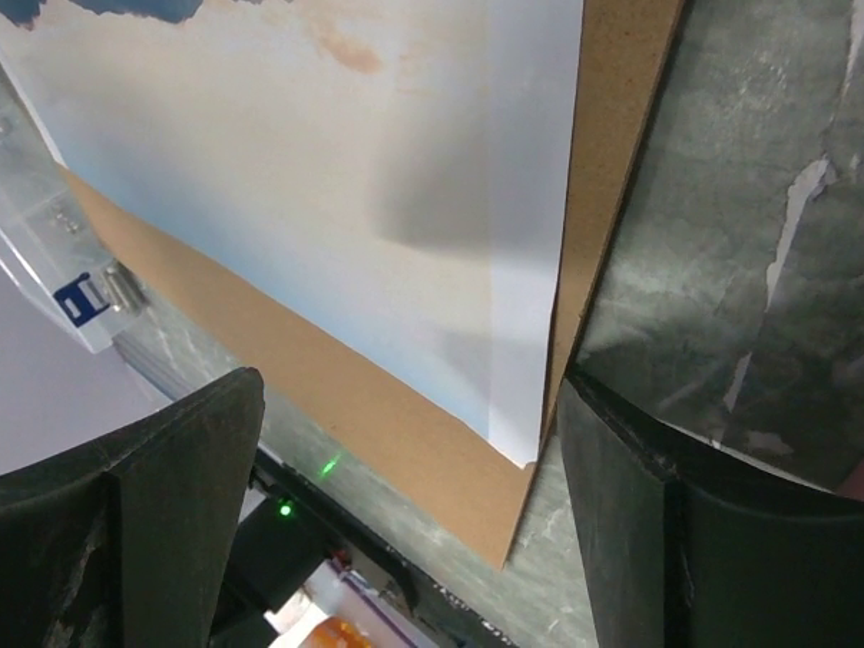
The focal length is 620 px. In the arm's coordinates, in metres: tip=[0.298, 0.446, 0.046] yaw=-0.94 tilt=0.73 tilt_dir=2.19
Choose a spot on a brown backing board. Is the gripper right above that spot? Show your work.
Brown backing board: at (446, 469)
Going straight down, the gripper lands at: (473, 322)
Error right in the picture ≈ -0.009 m
Error up in the picture ≈ -0.097 m
Picture right, in the arm's axes = (cos(yaw), sin(yaw)) = (cos(-0.94), sin(-0.94)) = (0.590, -0.808)
Picture up, in the arm's axes = (-sin(yaw), cos(yaw)) = (0.808, 0.590)
Move = error right * picture right + error up * picture up = -0.009 * (0.590, -0.808) + (-0.097) * (0.808, 0.590) = (-0.084, -0.050) m
New position = tip + move = (0.298, 0.446) + (-0.084, -0.050) = (0.214, 0.396) m
Distance to move = sqrt((-0.084)^2 + (-0.050)^2) = 0.098 m
Lined up (within 0.02 m)? 0.098 >= 0.02, so no
